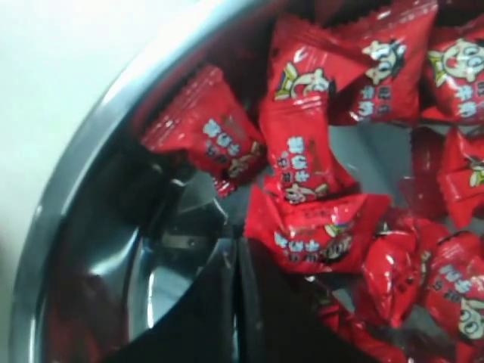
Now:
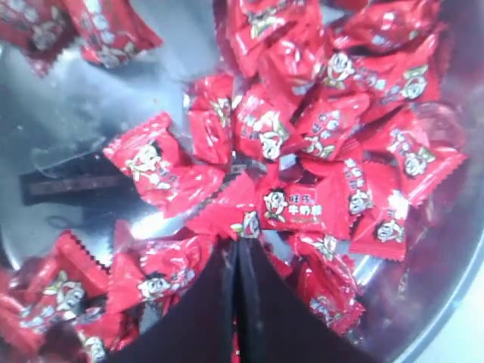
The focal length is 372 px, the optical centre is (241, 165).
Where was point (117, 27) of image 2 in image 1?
[315, 169]
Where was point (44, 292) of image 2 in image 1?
out of view
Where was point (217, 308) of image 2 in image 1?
on the gripper
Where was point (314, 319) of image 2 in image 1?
on the gripper
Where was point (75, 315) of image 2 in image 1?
out of view
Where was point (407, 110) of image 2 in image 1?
out of view
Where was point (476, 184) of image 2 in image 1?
out of view
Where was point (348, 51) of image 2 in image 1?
out of view
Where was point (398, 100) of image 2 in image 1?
out of view
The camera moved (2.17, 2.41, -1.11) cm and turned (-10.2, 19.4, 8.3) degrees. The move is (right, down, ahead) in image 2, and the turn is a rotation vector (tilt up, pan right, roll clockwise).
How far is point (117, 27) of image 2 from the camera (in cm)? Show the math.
Match in image 1: (315, 169)
Lens distortion: small
With the camera's turn undone = (315, 169) rotated by (10.2, -19.4, -8.3) degrees = (183, 100)
Shift in y = 100 − 27 = 73 px
Pixels from centre = 100 − 165 = -65 px
Depth = (focal length × move down − pixels from centre × move ahead) ÷ shift = (372 × 2.41 − (-65) × (-1.11)) ÷ 73 = (896.52 − 72.15) ÷ 73 = 824.37 ÷ 73 = 11.3 cm
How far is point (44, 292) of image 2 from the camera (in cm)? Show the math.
Match in image 1: out of view, so can't triangulate
Estimated depth ≈ 13.9 cm
